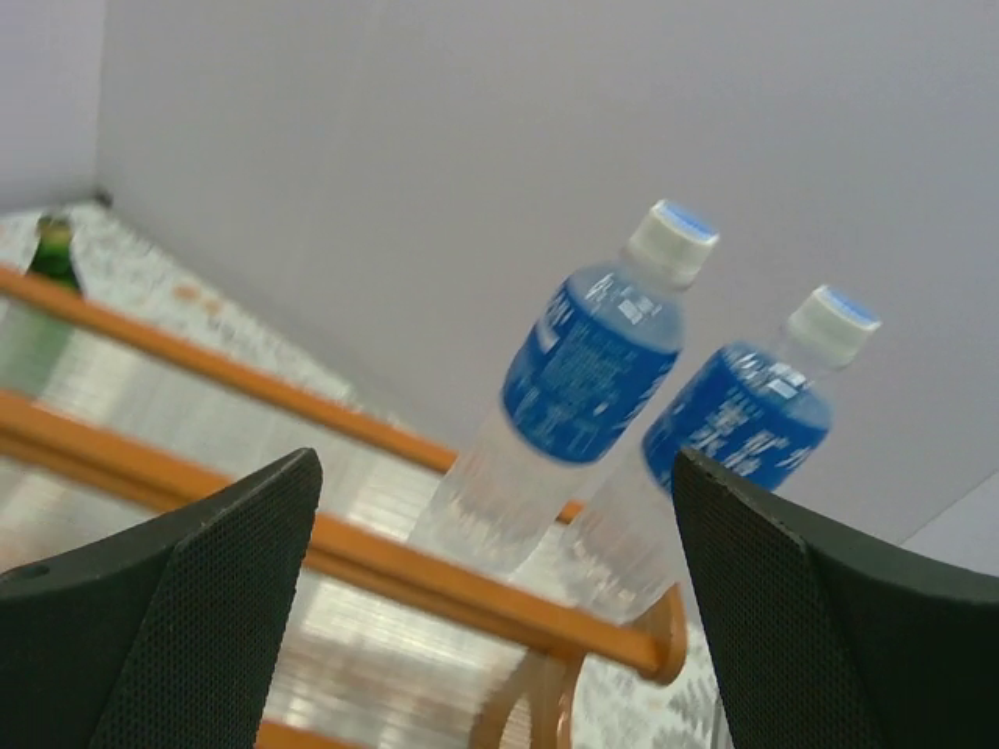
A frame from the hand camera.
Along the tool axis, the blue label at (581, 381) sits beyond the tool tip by 8.4 cm.
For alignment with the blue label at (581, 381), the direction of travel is right.
